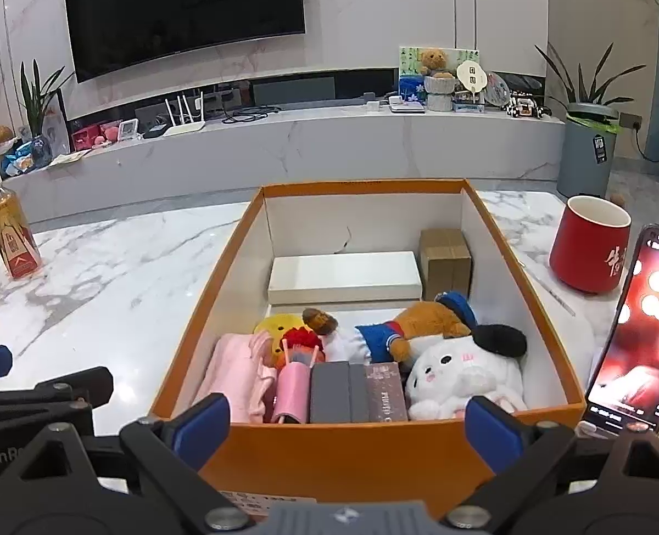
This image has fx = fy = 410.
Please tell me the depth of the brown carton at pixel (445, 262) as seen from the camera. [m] About 0.43m.
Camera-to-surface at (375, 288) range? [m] About 0.46m.
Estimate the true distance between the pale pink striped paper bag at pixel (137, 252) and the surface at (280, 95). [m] I can't find the pale pink striped paper bag in this picture.
